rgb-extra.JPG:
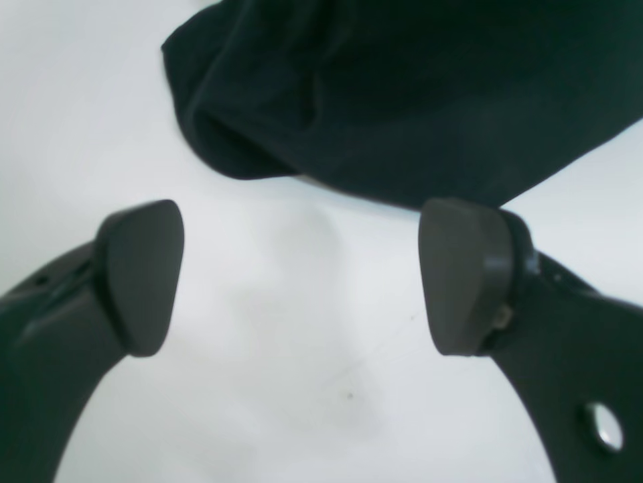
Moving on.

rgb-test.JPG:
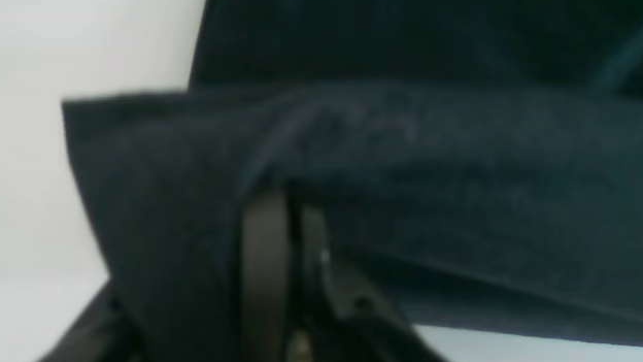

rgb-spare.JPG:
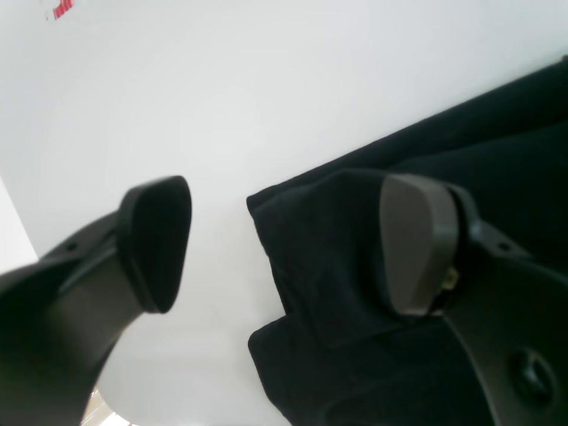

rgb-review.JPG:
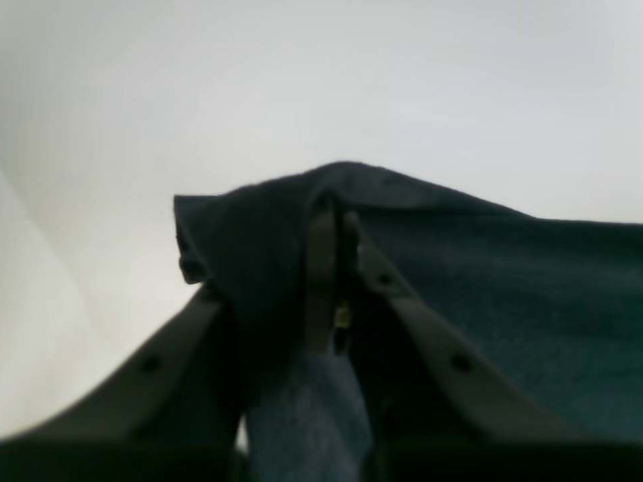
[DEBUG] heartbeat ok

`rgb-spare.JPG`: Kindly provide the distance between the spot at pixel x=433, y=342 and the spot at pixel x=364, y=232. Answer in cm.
Approximately 7.4 centimetres.

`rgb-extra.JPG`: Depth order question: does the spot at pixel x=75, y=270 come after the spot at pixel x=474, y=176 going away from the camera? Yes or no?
No

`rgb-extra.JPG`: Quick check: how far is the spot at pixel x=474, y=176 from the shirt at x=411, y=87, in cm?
I'd say 5.5 centimetres.

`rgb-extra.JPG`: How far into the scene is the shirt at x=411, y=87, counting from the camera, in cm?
The depth is 18.3 centimetres.

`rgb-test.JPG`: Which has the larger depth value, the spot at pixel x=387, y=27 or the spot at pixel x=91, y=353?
The spot at pixel x=387, y=27, by depth.

